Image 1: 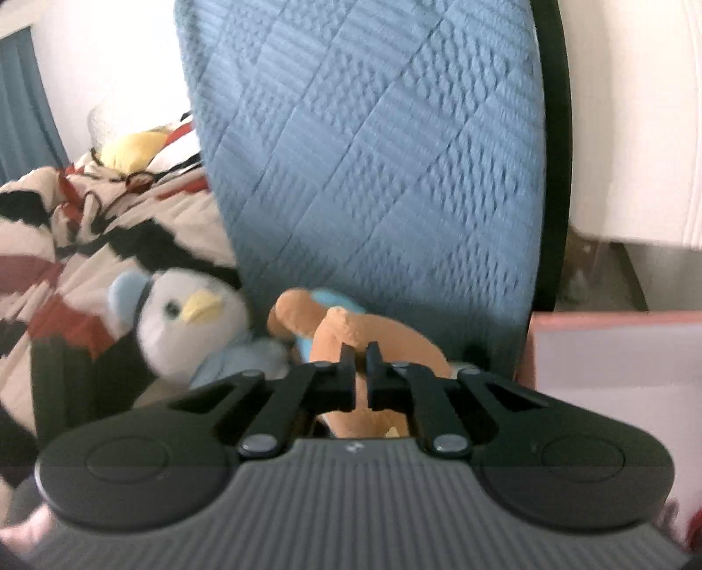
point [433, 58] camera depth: 18.5 centimeters
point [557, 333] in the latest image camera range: 24.8 centimeters
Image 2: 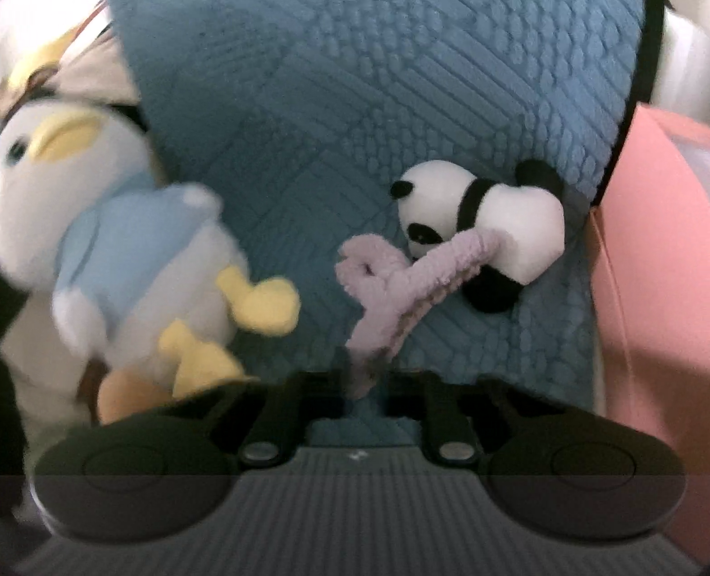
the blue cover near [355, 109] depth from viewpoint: 18.6 centimeters
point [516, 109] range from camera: 14.9 centimeters
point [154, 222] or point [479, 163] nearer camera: point [154, 222]
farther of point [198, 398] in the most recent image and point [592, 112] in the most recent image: point [592, 112] in the most recent image
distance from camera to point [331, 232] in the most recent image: 24.0 centimeters
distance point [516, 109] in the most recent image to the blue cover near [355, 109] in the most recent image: 9.7 centimeters
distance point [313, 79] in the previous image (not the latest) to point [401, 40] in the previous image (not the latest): 8.4 centimeters
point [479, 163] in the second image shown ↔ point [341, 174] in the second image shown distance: 9.2 centimeters
